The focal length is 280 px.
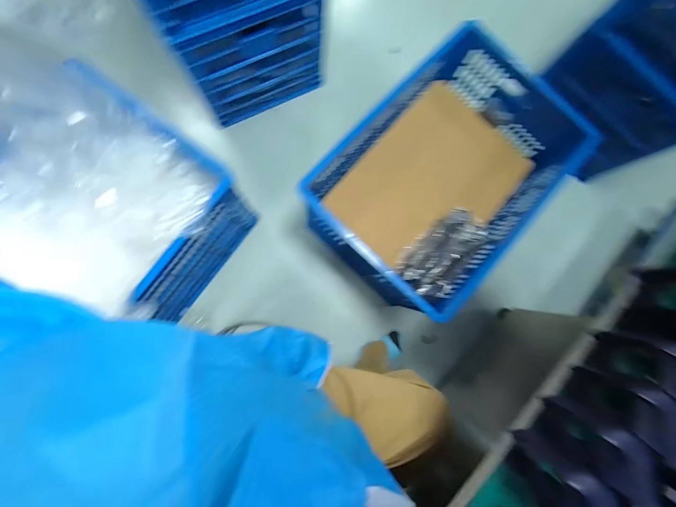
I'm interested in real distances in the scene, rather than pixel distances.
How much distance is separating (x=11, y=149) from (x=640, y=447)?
1.034 meters

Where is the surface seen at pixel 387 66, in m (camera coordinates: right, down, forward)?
(0.210, -0.791, 1.198)

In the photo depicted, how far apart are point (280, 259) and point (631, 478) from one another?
1001 millimetres

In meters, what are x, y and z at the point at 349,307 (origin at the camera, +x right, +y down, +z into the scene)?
(0.046, 0.208, 1.101)

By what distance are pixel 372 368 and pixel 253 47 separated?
96.7 cm

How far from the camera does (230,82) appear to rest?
0.902 metres

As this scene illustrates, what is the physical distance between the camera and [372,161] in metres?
0.787

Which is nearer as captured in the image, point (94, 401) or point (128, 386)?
point (94, 401)

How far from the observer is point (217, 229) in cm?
82.4

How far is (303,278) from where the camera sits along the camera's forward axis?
1118mm

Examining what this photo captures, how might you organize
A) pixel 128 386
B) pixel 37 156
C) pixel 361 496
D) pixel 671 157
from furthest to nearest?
pixel 671 157
pixel 37 156
pixel 128 386
pixel 361 496

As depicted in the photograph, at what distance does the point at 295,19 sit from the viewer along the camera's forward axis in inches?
31.18

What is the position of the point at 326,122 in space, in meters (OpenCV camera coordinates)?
(-0.058, -0.640, 1.382)

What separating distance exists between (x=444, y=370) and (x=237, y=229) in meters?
0.875

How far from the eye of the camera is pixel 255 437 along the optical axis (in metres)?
0.164

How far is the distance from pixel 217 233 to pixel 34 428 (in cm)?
75.8

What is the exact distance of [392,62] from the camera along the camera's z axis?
1.187m

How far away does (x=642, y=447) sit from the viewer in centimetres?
23.9

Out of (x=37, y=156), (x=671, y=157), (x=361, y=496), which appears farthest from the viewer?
(x=671, y=157)

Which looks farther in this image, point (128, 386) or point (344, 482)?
point (128, 386)

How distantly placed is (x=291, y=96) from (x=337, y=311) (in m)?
0.876

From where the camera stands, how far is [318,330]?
1.124 metres

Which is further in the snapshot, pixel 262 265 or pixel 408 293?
pixel 262 265
